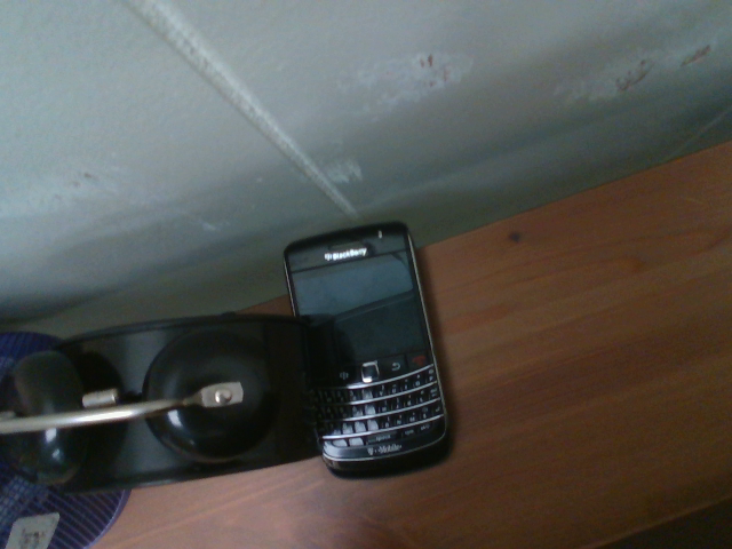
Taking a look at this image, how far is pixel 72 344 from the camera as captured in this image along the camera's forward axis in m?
0.210

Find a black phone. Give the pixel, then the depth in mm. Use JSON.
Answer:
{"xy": [366, 344], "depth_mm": 271}

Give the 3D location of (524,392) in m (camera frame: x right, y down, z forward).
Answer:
(0.062, 0.049, 0.274)

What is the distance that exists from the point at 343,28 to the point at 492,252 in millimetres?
149

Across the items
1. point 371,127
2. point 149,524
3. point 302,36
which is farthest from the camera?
point 149,524

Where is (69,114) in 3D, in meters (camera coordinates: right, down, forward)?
(-0.061, -0.031, 0.144)

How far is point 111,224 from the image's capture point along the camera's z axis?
217 millimetres

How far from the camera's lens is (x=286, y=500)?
0.284 m

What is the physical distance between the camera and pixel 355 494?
0.281 meters

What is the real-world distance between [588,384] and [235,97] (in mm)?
182

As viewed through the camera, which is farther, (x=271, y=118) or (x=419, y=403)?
(x=419, y=403)

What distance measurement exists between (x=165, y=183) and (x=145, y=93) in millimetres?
55

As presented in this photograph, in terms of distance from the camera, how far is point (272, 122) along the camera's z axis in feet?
0.598

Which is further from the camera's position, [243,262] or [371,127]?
[243,262]

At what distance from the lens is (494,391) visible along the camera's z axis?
27.5cm

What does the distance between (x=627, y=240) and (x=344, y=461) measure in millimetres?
140

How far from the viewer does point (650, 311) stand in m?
0.270

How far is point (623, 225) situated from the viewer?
27.3 centimetres
